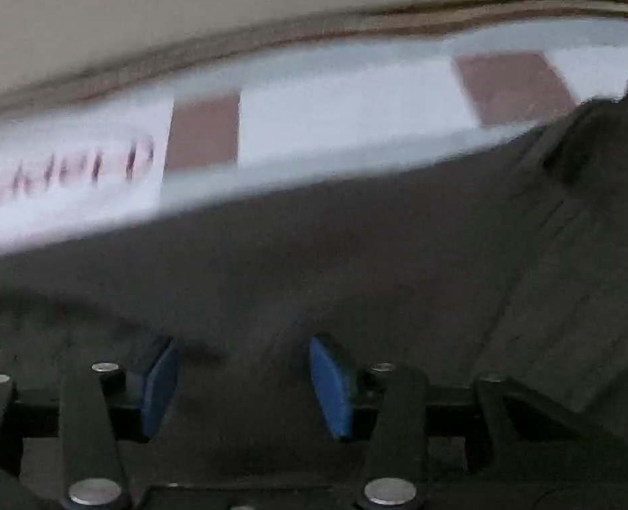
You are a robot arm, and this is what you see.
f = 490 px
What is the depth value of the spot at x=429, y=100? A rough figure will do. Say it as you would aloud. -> twenty-eight centimetres
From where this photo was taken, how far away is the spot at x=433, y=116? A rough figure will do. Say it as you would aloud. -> twenty-seven centimetres
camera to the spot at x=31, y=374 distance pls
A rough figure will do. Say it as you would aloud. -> sixteen centimetres
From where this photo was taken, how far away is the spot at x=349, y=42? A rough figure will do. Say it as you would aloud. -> thirty-two centimetres
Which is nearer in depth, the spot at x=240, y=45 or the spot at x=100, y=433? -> the spot at x=100, y=433
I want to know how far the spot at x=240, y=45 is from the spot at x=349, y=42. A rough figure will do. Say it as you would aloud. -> eight centimetres
